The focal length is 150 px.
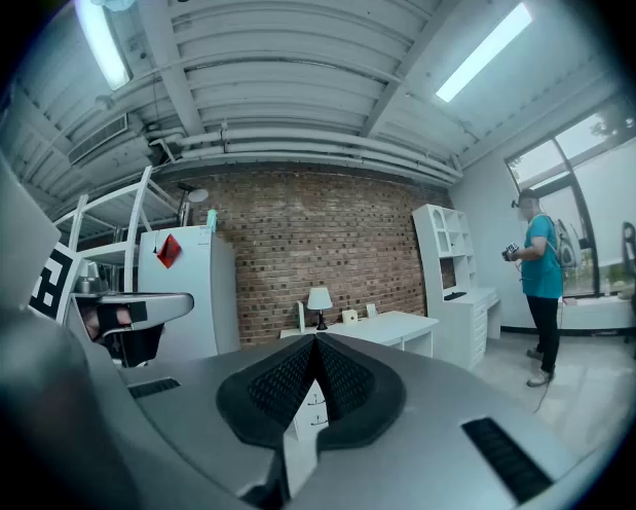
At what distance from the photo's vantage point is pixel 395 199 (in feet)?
6.032

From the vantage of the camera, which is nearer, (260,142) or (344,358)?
(344,358)

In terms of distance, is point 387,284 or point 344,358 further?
point 387,284

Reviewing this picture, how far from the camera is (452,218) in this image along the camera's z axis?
168.6cm

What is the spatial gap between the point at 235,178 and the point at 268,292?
121.2 centimetres

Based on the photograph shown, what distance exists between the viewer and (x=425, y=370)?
0.170 feet

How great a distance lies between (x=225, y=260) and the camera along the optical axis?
977 mm

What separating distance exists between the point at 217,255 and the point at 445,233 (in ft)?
7.465

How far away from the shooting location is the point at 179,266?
63.9 cm

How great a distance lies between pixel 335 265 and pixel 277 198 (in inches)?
34.63

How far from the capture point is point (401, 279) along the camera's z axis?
5.433 ft

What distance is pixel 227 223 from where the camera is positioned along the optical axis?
1339 millimetres

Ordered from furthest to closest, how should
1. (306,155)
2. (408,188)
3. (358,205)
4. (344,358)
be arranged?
(408,188), (358,205), (306,155), (344,358)

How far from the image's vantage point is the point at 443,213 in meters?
1.626

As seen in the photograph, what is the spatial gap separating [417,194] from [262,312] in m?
2.492

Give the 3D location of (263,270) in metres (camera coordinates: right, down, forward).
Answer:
(-0.488, 0.143, 1.348)

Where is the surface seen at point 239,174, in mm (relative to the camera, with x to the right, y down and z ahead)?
(-823, -853, 1439)

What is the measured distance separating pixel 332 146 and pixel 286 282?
1442 millimetres

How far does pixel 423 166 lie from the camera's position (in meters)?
1.754

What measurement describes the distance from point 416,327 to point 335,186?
5.130 ft

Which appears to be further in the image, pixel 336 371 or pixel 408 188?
pixel 408 188

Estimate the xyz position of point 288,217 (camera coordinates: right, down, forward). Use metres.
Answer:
(-0.291, -0.365, 1.478)

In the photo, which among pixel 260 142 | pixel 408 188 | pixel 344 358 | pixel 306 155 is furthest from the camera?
pixel 408 188
